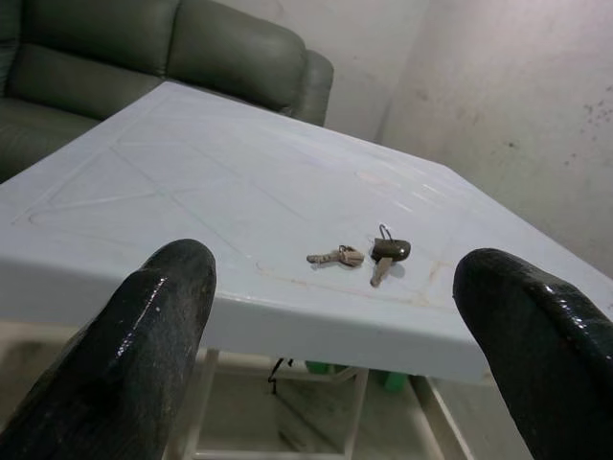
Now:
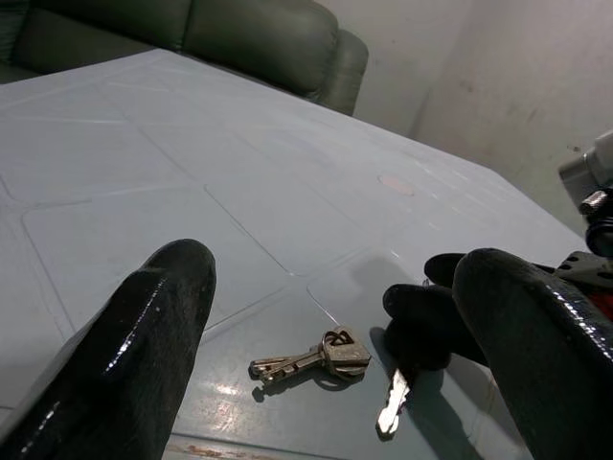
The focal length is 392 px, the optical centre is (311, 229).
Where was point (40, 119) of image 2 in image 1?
[136, 144]
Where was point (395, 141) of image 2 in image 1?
[364, 146]
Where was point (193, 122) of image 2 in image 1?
[220, 140]
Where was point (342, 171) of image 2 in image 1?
[329, 169]
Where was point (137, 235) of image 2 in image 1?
[228, 206]
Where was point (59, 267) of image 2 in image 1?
[203, 219]
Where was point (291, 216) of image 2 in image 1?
[304, 197]
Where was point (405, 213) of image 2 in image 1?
[376, 195]
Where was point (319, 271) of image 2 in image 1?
[329, 224]
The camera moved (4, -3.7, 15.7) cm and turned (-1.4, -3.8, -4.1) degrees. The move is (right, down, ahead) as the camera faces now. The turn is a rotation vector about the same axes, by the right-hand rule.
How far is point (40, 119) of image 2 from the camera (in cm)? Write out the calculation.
Same point in image 1: (136, 144)
Lens distortion: small
Without the rotation = (136, 144) rotated by (1.4, 3.8, 4.1) degrees = (172, 125)
Parallax in x = 172 - 40 = 132 px
Pixels from centre = 172 - 311 = -139 px
Depth = (focal length · move right - pixels from centre · move ahead) / parallax = (392 · 4 - (-139) · 15.7) / 132 = (1568 - (-2182.3)) / 132 = 3750.3 / 132 = 28.4 cm
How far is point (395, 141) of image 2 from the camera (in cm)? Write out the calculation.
Same point in image 1: (364, 146)
Lens distortion: small
Without the rotation = (364, 146) rotated by (1.4, 3.8, 4.1) degrees = (397, 140)
Parallax in x = 397 - 395 = 2 px, too small to triangulate
Estimated depth ≈ 72.9 cm
